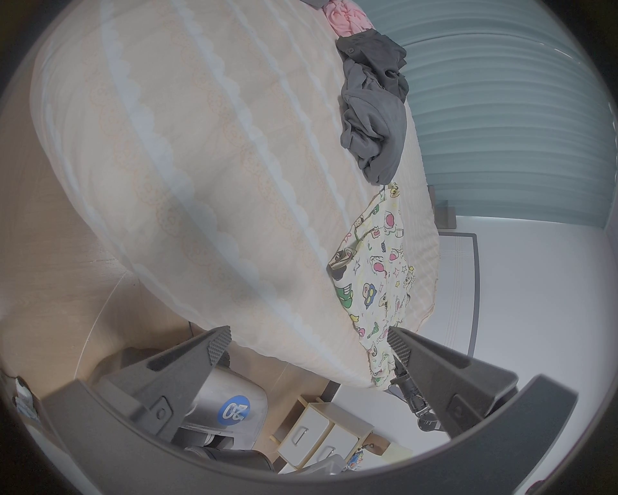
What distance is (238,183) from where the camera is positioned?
0.407 ft

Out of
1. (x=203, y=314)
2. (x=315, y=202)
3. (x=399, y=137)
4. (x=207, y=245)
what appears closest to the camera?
(x=207, y=245)

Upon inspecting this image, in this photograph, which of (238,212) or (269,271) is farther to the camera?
(269,271)

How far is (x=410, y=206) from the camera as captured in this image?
59.4cm

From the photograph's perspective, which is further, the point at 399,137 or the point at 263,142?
the point at 399,137

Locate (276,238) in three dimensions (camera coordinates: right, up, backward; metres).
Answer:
(-0.031, 0.009, -0.156)

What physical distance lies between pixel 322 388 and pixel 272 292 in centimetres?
132.6

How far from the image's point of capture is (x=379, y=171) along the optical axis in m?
0.263

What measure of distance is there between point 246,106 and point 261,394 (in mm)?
605

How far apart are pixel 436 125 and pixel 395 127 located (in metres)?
1.477

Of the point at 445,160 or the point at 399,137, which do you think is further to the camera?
the point at 445,160

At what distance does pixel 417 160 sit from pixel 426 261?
0.590 m

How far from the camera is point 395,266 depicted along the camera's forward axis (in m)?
0.423

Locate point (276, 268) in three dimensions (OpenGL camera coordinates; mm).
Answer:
(-31, -20, -160)

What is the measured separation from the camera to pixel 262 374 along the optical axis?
0.653 m

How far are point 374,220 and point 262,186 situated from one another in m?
0.238

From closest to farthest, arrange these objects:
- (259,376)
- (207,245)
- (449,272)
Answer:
(207,245) → (259,376) → (449,272)

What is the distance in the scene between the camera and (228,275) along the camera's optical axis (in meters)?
0.130

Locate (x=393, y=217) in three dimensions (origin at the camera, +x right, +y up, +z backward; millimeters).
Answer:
(191, 70, -347)

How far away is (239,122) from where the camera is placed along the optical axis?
0.381 ft

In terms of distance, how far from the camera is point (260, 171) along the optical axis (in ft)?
0.449

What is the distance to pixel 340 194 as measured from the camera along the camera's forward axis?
230mm

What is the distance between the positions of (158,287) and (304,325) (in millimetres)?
163
